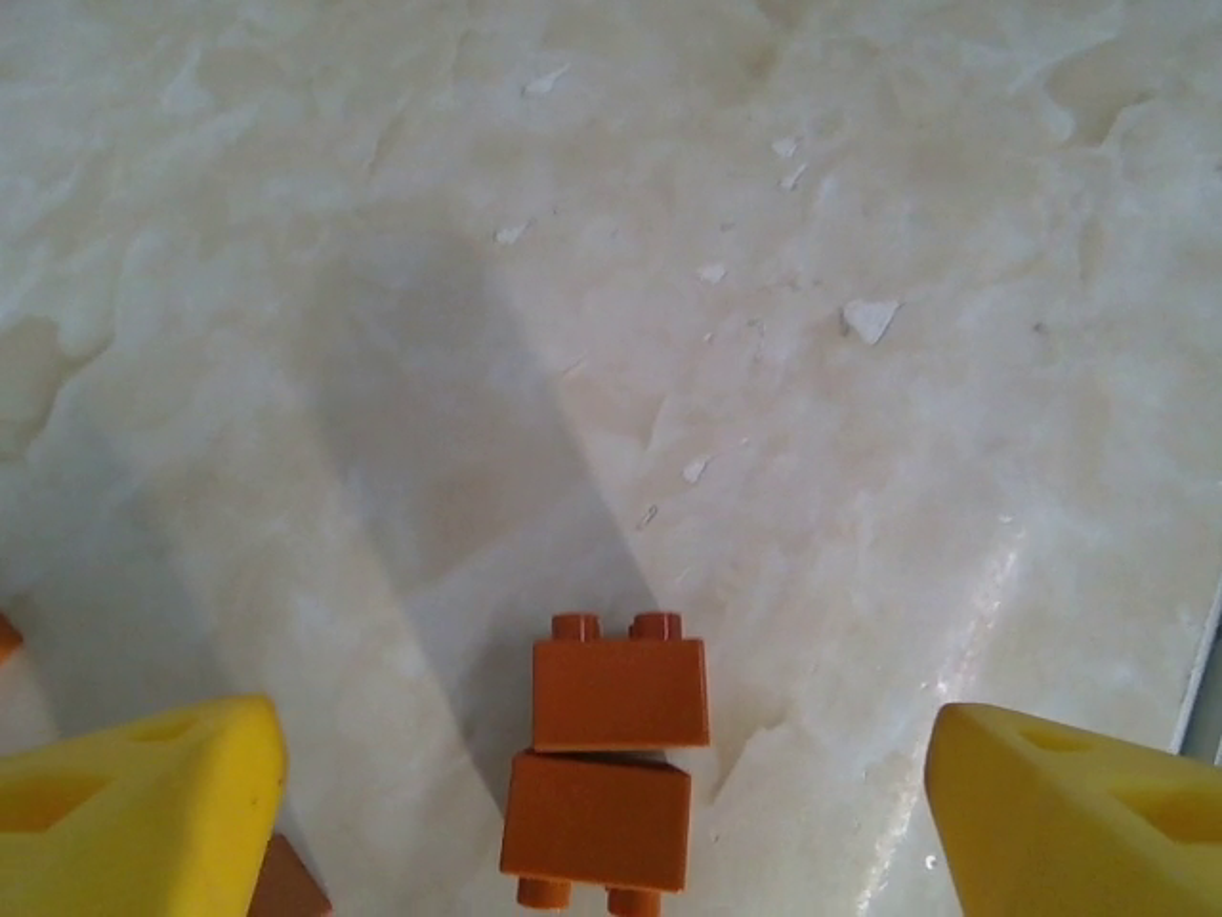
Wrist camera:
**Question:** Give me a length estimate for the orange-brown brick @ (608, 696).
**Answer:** Around 3.1cm.

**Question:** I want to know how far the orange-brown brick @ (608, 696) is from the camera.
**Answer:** Around 13.3cm.

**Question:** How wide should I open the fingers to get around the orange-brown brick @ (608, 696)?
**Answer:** Around 1.9cm.

